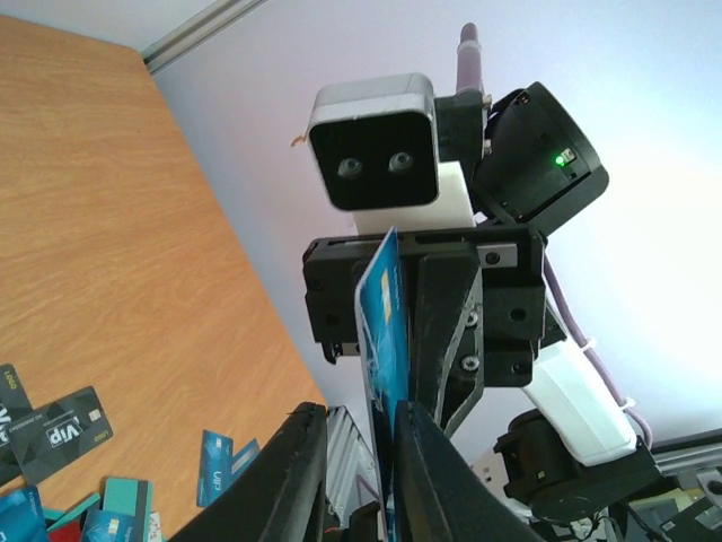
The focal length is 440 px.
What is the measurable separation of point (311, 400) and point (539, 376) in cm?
55.1

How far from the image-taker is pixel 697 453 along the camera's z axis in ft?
2.500

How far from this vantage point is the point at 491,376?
193 mm

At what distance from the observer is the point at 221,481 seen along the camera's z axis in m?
0.529

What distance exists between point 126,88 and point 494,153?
61.8 centimetres

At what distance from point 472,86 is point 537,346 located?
11.3 cm

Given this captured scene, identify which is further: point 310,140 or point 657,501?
point 657,501

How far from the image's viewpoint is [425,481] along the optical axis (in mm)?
63

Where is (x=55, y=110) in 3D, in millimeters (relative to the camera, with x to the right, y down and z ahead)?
(-352, -184, 510)

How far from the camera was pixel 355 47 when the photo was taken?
68.4 cm

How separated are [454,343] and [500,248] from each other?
56 millimetres

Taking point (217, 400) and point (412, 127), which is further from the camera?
point (217, 400)

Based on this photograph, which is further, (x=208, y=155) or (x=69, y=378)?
(x=208, y=155)

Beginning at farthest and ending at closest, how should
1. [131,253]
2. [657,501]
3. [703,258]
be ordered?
1. [657,501]
2. [703,258]
3. [131,253]

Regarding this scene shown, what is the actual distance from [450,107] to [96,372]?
43.7cm

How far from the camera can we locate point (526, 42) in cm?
63.3

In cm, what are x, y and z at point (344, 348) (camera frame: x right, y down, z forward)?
(-0.6, 3.9, 21.3)

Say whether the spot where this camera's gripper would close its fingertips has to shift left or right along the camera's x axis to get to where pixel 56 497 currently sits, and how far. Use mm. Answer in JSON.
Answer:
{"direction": "left", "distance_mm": 248}

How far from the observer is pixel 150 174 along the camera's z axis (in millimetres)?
623

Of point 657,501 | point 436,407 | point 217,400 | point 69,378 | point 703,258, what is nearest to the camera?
point 436,407

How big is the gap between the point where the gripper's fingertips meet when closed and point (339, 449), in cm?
77.8

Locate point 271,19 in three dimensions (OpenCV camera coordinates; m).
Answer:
(-0.137, -0.394, 0.697)

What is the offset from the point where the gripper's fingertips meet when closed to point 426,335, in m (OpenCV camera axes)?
(0.022, -0.011, 0.049)

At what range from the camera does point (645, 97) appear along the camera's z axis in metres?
0.625

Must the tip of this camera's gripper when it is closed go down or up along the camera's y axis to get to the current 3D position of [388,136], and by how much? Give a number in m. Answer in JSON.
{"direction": "up", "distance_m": 0.077}

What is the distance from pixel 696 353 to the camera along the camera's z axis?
72.7 cm

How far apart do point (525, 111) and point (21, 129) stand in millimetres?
502
